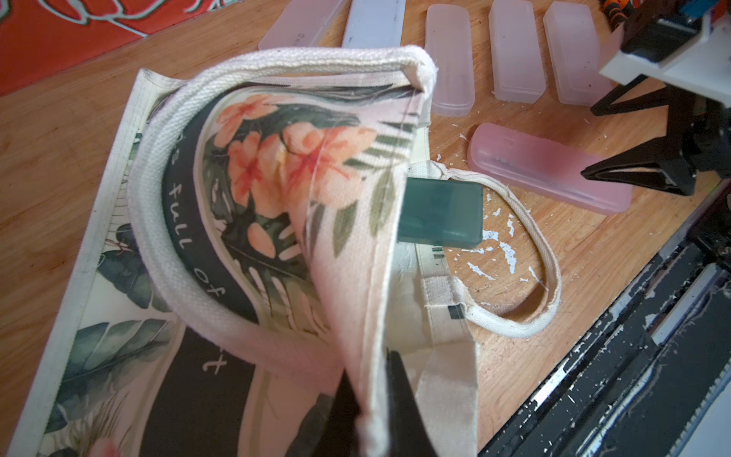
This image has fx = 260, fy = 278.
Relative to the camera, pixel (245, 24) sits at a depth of 45 centimeters.
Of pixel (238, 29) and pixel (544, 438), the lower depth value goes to pixel (544, 438).
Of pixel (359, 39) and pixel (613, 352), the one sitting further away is pixel (359, 39).
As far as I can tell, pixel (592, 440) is 26 centimeters from the camera.
